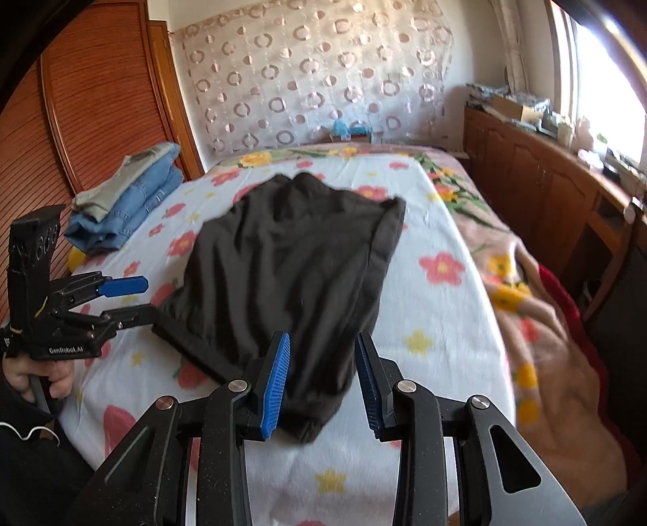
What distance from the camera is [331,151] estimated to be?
1283mm

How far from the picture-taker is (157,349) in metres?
0.19

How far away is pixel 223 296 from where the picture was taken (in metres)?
0.20

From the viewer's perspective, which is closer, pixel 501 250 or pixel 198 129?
pixel 501 250

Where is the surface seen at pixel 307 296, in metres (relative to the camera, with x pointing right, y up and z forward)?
(-0.012, -0.015, 0.203)

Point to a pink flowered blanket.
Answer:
(546, 324)

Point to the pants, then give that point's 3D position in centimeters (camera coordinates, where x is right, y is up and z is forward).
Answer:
[311, 413], at (-0.7, -8.1, 13.8)

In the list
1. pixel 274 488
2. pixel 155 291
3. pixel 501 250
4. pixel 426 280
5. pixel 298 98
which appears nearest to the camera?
pixel 274 488

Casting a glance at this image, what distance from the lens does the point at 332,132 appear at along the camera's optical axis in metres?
1.78

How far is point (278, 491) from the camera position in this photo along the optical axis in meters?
0.11

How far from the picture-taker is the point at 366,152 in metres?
1.23

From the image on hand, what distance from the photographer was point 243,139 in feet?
6.30

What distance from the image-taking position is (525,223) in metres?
1.07

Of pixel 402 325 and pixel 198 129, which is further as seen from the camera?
pixel 198 129

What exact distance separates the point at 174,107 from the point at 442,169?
213.2 centimetres

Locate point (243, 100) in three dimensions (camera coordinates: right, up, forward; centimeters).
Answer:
(-65.8, 147.1, 167.3)

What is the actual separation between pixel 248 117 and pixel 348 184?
1991 mm

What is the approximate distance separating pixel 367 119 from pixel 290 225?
6.264 feet

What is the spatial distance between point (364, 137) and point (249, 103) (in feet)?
3.28

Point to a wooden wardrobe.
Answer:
(101, 101)
